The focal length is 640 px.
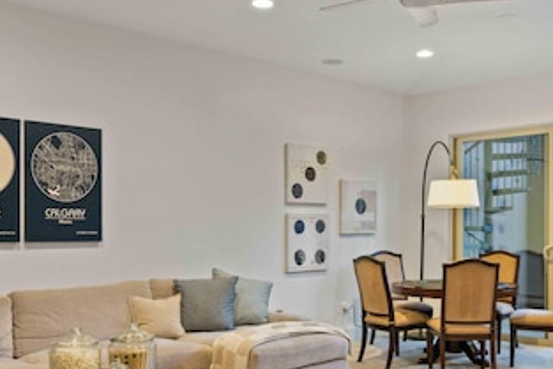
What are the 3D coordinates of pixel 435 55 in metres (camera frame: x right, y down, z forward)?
(1.48, -1.19, 5.94)

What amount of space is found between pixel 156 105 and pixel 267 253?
5.77 ft

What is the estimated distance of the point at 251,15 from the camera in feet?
16.1

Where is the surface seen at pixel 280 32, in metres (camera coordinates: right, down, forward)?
(0.04, -1.24, 5.34)

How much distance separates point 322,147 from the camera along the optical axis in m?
6.70

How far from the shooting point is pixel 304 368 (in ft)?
14.4

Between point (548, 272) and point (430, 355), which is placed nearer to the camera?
point (430, 355)

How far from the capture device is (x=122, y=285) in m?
4.88

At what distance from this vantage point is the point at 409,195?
24.8ft

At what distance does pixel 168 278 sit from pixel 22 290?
119 cm

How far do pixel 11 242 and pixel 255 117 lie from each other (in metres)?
2.52

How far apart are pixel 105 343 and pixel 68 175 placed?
1347 mm

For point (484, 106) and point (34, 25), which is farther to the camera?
point (484, 106)

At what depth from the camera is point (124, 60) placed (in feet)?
17.4

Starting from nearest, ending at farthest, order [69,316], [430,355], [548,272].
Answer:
[69,316]
[430,355]
[548,272]

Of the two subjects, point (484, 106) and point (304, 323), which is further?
point (484, 106)

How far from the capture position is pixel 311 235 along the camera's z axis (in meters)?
6.52

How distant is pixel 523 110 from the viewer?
261 inches

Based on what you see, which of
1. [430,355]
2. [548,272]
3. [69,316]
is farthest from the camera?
[548,272]

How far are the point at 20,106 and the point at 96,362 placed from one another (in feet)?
8.08

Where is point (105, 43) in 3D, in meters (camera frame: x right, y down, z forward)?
(-1.35, -1.11, 5.20)

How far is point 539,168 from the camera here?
6655 mm

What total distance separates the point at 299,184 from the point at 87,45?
2.41 meters
